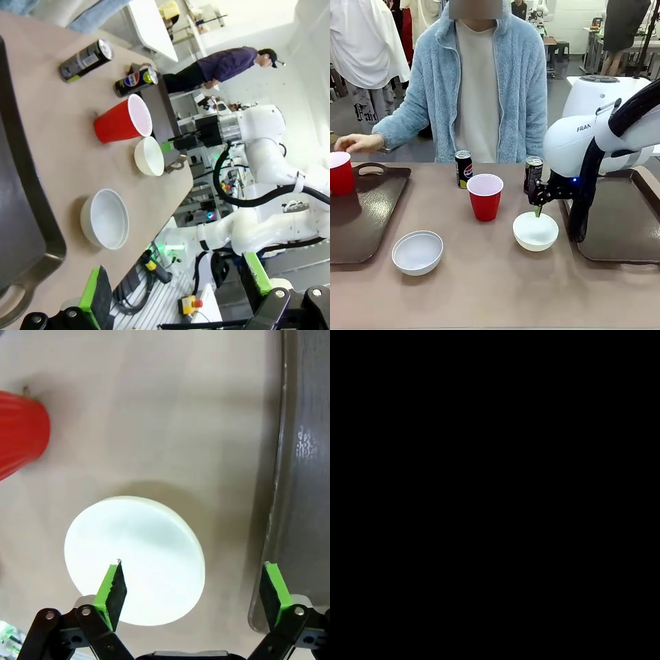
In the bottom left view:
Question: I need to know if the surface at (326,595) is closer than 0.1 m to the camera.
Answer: Nope.

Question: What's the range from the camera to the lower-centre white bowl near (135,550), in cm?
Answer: 18.1 cm.

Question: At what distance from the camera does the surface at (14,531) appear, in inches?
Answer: 10.4 in.

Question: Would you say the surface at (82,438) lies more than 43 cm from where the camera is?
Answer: Nope.

